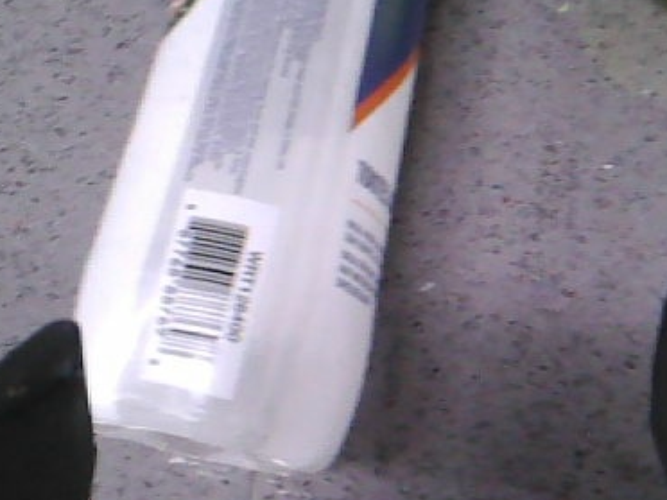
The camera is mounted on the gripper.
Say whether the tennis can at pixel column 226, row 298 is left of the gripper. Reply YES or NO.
YES
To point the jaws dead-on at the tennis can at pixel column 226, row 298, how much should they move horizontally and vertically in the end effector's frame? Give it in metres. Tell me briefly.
Move the gripper 0.032 metres left and 0.032 metres down.
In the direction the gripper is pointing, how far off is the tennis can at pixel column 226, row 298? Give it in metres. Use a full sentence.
For the fingertips to be even with the tennis can at pixel column 226, row 298, the arm must advance 0.072 metres.
